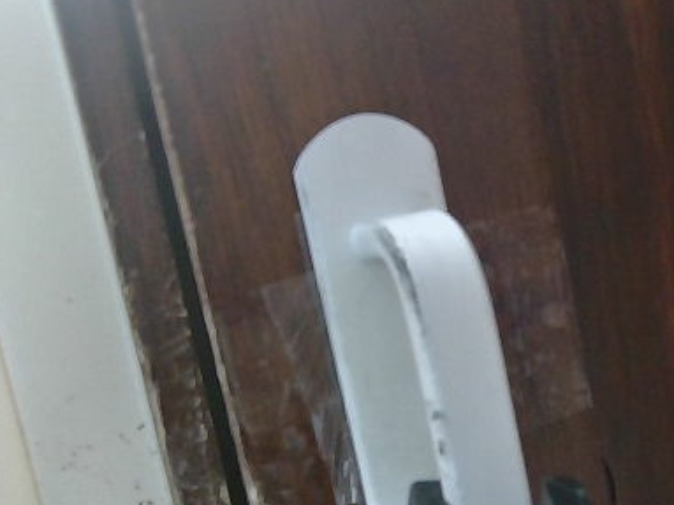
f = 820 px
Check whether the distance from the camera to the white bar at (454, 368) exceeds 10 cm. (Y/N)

Y

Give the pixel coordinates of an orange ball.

not in this picture

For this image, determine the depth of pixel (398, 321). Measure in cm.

16.0 cm

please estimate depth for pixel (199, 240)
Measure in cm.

19.6 cm

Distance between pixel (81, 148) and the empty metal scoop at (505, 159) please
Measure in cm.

empty metal scoop not found

